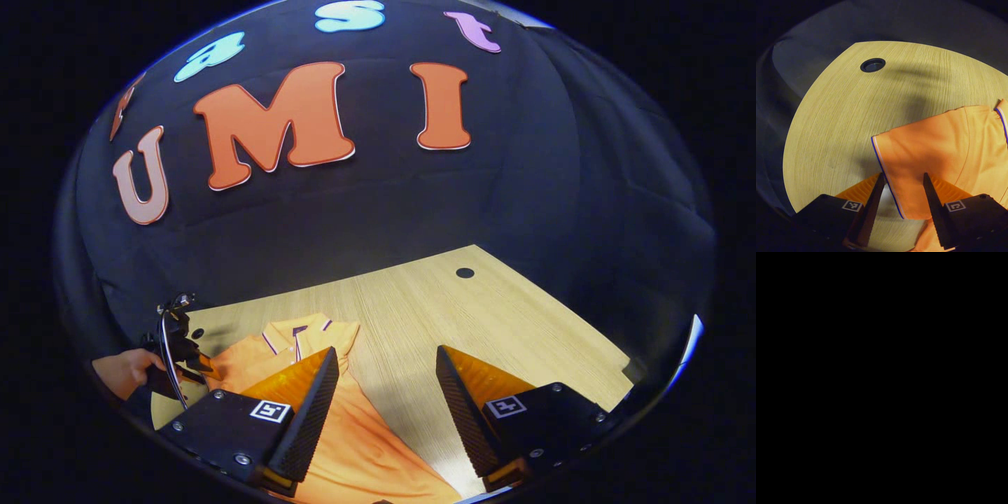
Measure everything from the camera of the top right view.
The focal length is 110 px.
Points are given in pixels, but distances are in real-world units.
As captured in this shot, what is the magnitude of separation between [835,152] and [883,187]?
0.098 m

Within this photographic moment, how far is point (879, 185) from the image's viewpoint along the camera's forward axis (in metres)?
0.116

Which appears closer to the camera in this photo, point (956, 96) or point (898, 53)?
point (956, 96)

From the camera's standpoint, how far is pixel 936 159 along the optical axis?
13.3cm

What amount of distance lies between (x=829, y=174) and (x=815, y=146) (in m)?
0.064

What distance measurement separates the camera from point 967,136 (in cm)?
12.9

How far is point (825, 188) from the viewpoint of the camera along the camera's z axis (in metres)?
0.157

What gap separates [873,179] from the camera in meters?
0.123

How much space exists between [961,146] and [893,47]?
0.940 ft

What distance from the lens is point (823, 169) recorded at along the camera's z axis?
6.59 inches

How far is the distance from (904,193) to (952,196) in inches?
3.00

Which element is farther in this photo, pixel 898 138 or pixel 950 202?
pixel 898 138

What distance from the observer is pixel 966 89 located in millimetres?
148

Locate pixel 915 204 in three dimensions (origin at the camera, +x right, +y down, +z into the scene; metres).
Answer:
(0.041, 0.128, 0.119)

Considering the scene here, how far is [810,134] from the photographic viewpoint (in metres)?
0.193

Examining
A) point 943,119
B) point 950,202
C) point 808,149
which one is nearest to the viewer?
point 950,202

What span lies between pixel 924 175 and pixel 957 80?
0.641 feet

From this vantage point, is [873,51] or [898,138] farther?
[873,51]

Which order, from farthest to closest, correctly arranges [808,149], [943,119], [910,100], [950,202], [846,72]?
[846,72]
[808,149]
[910,100]
[943,119]
[950,202]

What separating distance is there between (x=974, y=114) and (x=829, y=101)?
0.870 ft

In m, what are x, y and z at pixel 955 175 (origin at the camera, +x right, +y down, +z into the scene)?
(0.101, 0.080, 0.118)

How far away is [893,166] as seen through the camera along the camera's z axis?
0.144m

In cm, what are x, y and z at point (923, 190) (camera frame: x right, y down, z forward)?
(5.3, 10.3, 12.4)
